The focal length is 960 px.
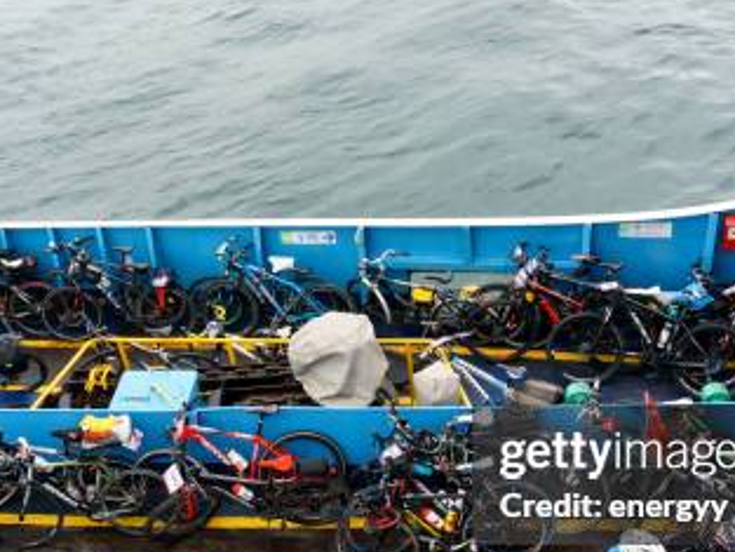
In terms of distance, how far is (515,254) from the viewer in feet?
34.4

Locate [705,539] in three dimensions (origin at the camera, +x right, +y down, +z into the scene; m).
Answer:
(2.63, 2.05, 7.51)

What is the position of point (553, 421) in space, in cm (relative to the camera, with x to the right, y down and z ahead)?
(147, 116, 766)

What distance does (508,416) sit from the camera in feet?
25.4

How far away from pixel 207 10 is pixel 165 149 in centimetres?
805

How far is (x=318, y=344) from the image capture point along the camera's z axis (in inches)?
331

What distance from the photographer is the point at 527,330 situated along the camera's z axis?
10745mm

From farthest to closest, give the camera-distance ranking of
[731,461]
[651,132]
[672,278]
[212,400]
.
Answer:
[651,132], [672,278], [212,400], [731,461]

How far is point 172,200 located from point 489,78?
28.8 feet

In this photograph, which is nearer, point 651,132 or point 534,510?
point 534,510

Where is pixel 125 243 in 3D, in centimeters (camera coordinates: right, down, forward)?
(-297, -40, 1178)

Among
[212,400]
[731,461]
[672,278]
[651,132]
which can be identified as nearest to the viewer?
[731,461]

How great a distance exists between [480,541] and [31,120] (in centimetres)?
2036

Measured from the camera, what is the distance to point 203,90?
995 inches

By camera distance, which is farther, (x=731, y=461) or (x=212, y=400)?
(x=212, y=400)

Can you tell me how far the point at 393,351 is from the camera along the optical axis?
1025 cm

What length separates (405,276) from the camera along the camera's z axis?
446 inches

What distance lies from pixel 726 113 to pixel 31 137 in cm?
1671

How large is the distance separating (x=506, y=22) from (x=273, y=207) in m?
10.7

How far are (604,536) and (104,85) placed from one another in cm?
2123

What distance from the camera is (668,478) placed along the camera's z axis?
7.58m

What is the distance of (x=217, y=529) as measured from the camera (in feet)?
27.7

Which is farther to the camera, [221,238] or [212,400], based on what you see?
[221,238]
